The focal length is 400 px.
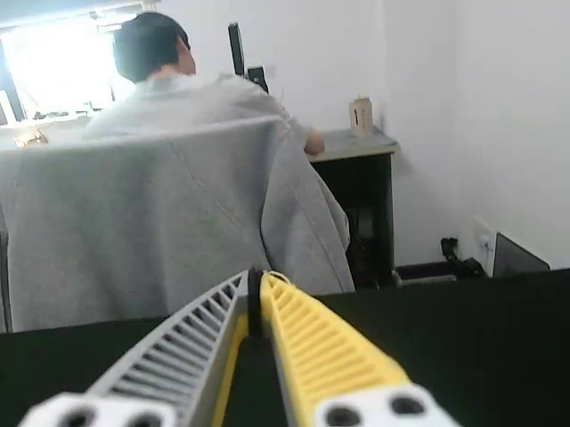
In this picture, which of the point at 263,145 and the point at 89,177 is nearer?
the point at 89,177

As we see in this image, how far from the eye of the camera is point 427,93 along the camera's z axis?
2074 millimetres

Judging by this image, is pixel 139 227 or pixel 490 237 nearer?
pixel 139 227

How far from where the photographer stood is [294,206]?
0.674 meters

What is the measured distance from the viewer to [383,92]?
2.318 metres

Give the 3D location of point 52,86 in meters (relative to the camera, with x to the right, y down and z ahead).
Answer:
(-1.373, -0.748, 2.501)

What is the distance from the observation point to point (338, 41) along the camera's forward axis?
2.290 meters

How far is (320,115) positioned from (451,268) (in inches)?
45.37

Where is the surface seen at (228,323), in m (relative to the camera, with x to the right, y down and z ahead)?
(-0.012, 0.029, 0.102)

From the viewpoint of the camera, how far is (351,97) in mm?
2377

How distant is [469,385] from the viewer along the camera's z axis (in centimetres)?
35.2

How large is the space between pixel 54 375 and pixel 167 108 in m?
0.605

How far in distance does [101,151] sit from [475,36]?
1.677 metres

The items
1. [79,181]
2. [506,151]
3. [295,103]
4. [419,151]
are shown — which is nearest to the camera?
[79,181]

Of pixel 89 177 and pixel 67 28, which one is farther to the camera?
pixel 67 28

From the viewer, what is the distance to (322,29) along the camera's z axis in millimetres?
2274

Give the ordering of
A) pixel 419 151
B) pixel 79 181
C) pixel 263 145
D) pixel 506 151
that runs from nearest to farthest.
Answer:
pixel 79 181, pixel 263 145, pixel 506 151, pixel 419 151

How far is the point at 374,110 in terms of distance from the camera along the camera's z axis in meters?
2.393

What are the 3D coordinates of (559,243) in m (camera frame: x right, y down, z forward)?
(0.966, 0.119, 1.380)

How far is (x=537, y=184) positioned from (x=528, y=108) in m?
0.273

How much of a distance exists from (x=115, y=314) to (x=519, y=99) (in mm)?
1543

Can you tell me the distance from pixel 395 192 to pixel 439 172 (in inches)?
9.77

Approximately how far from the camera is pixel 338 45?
7.534ft
